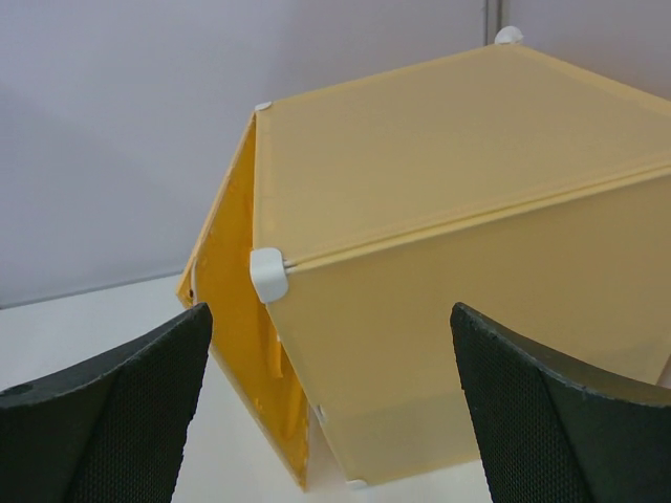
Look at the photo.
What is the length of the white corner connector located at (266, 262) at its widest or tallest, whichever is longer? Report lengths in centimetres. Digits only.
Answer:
3.5
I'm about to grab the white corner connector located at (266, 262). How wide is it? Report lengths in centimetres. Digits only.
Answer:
2.2
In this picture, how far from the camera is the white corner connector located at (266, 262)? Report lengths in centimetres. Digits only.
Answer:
26.7
